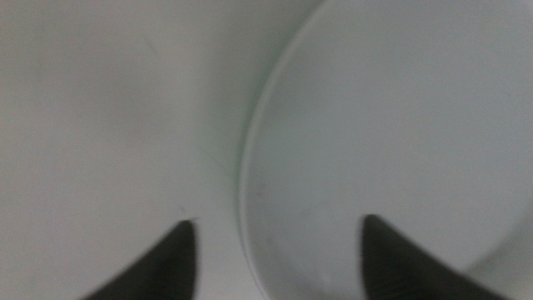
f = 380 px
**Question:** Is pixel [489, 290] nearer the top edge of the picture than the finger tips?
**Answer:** no

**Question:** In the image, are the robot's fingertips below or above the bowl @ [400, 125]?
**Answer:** below

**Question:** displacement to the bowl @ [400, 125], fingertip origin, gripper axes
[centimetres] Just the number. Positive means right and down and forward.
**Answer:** [5.7, -1.7, 6.6]

